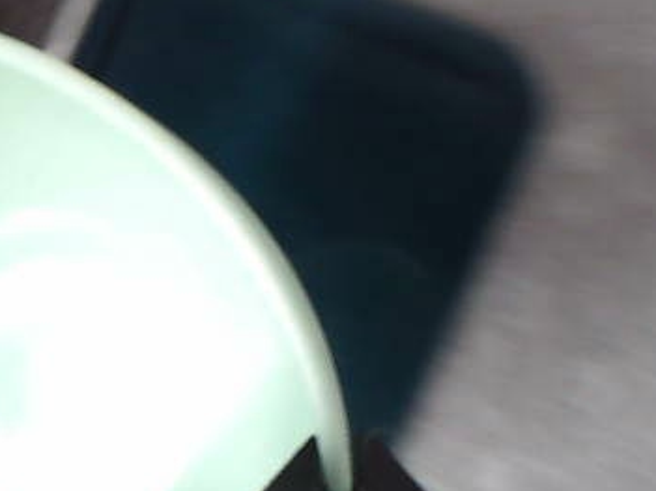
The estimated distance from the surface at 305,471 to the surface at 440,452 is 17cm.
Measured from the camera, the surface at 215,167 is 30cm away.
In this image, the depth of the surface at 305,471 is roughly 11cm.
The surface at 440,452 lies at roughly 28cm from the camera.
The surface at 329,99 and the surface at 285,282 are 19cm apart.
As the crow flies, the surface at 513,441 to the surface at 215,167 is 14cm.
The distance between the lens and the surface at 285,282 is 10cm.
